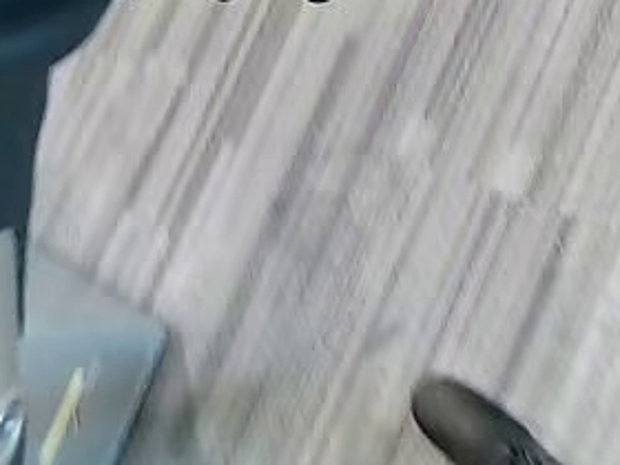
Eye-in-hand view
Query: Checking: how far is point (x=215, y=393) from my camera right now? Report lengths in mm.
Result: 850 mm.
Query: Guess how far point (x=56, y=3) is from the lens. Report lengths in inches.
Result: 2.0 in.
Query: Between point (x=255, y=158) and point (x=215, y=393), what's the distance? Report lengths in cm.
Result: 28.7 cm.
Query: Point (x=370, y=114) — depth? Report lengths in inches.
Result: 32.4 in.
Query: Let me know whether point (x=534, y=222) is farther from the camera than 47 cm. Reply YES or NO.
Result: YES.
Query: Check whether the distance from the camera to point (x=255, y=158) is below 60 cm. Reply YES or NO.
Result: NO.
